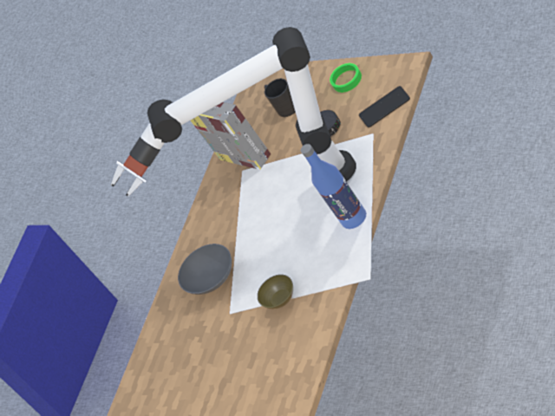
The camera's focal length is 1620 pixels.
Q1. Along the viewing direction, how far away is the bowl located at (205,269)?
A1. I'd say 4.50 metres.

Q2. Tell me which of the bottle located at (335,190) and point (440,29) sits nearer to the lens.
A2. The bottle located at (335,190), it seems.

Q3. How far is the bowl located at (205,269) from the box located at (231,136)?
A3. About 0.38 metres, straight-line.

Q4. Tell me the distance between the camera and the box located at (231,136).
A4. Its depth is about 4.55 metres.

Q5. How much distance separates the camera from the phone located at (384,107)?
A5. Depth: 4.56 metres.

Q6. Please report the distance between the lens and point (348,45).
A6. The camera is 6.17 metres from point (348,45).

Q7. How far into the scene is point (334,123), counting from the camera?
A7. It's 4.58 metres away.

Q8. What depth would a depth sensor at the camera report for point (393,105)?
A8. 4.55 metres or so.

